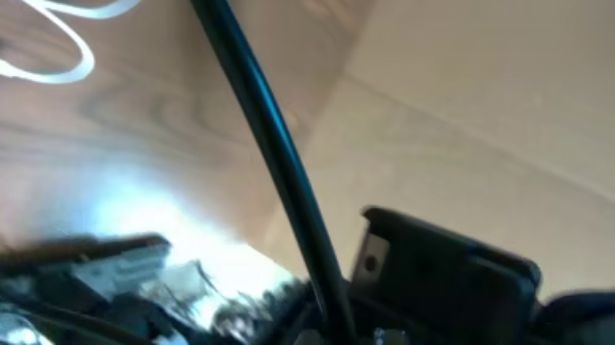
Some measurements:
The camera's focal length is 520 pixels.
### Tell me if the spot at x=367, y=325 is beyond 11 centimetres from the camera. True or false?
True.

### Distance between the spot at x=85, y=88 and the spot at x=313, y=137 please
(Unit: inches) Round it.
23 inches.

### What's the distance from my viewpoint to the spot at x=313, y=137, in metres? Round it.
1.04 metres.

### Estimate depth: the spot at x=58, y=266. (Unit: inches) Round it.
23 inches.

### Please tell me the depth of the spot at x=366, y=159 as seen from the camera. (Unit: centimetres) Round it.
100 centimetres.

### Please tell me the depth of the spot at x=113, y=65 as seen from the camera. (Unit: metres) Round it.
0.53 metres.

